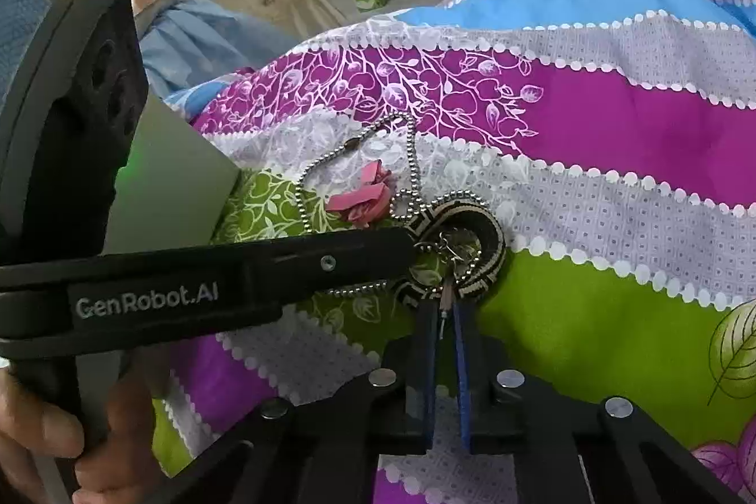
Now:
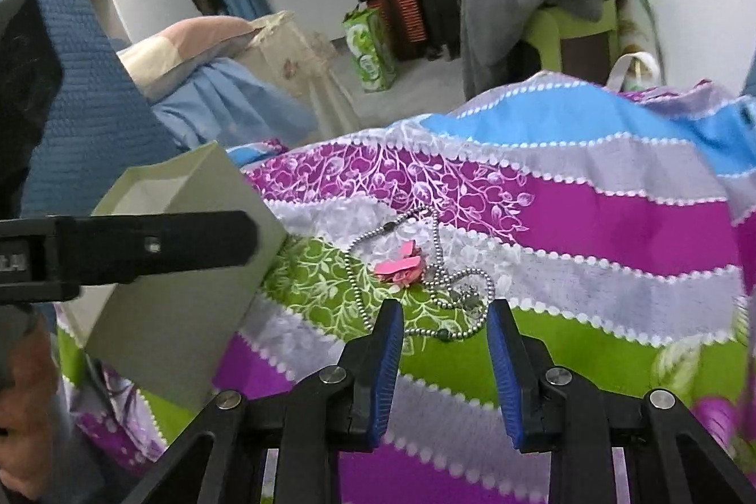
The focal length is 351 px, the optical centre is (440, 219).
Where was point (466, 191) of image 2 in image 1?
[452, 88]
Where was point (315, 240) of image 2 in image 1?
[262, 174]
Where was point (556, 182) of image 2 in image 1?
[573, 71]
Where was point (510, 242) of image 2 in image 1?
[513, 153]
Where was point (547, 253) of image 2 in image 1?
[566, 168]
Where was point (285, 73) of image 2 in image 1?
[262, 0]
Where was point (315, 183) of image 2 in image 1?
[272, 105]
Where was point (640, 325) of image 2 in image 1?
[700, 277]
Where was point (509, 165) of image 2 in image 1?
[506, 50]
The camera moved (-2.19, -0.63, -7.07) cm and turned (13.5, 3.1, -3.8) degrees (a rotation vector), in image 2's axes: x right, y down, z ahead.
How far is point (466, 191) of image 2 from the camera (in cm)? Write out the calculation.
Same point in image 1: (452, 88)
Lens distortion: small
Without the rotation = (452, 88) rotated by (-13.5, -3.1, 3.8) degrees = (438, 177)
Parallax in x = 438 - 466 = -28 px
Pixels from centre = 438 - 440 = -2 px
Depth = (focal length * move right - pixels from centre * move ahead) / parallax = (351 * (-2.19) - (-2) * (-7.07)) / (-28) = (-768.69 - 14.14) / (-28) = -782.83 / (-28) = 28.0 cm
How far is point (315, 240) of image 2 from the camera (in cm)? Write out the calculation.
Same point in image 1: (262, 174)
Lens distortion: too large to triangulate
Depth ≈ 26.2 cm
